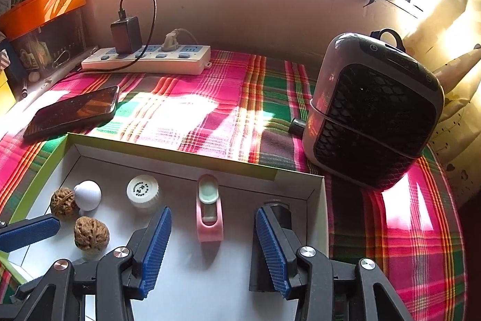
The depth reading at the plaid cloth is 25.5 centimeters.
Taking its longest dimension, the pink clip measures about 5.0 centimeters.
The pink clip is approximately 1.7 centimeters in width.
